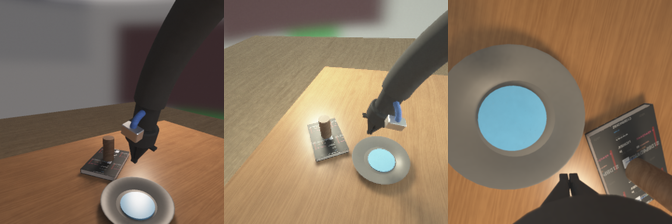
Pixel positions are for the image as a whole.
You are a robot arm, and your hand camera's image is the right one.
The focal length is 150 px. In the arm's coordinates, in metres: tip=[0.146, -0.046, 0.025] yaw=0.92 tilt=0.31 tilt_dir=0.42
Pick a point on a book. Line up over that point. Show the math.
Book: at (626, 147)
Going straight down, the gripper lands at: (545, 142)
Offset right in the image ≈ 0.129 m
Offset up in the image ≈ -0.024 m
Image right, in the arm's axes = (cos(yaw), sin(yaw)) = (cos(0.92), sin(0.92)) = (0.606, 0.796)
Image up, in the arm's axes = (-sin(yaw), cos(yaw)) = (-0.796, 0.606)
Move = offset right * image right + offset up * image up = 0.129 * (0.606, 0.796) + (-0.024) * (-0.796, 0.606) = (0.097, 0.088) m
Goal = tip + move = (0.146, -0.046) + (0.097, 0.088) = (0.243, 0.042) m
Distance to move = sqrt(0.097^2 + 0.088^2) = 0.131 m
Lined up before the move (within 0.02 m)? 0.131 >= 0.02, so no
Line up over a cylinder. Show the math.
Cylinder: at (651, 181)
Going straight down, the gripper lands at: (545, 142)
Offset right in the image ≈ 0.133 m
Offset up in the image ≈ -0.054 m
Image right, in the arm's axes = (cos(yaw), sin(yaw)) = (cos(0.92), sin(0.92)) = (0.606, 0.796)
Image up, in the arm's axes = (-sin(yaw), cos(yaw)) = (-0.796, 0.606)
Move = offset right * image right + offset up * image up = 0.133 * (0.606, 0.796) + (-0.054) * (-0.796, 0.606) = (0.124, 0.073) m
Goal = tip + move = (0.146, -0.046) + (0.124, 0.073) = (0.270, 0.027) m
Distance to move = sqrt(0.124^2 + 0.073^2) = 0.144 m
Lined up before the move (within 0.02 m)? 0.144 >= 0.02, so no
